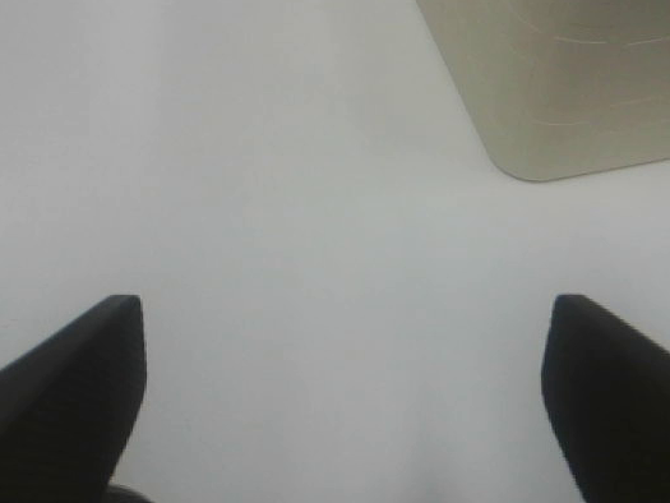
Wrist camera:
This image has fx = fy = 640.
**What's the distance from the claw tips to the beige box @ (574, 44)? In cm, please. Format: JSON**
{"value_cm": 27.0}

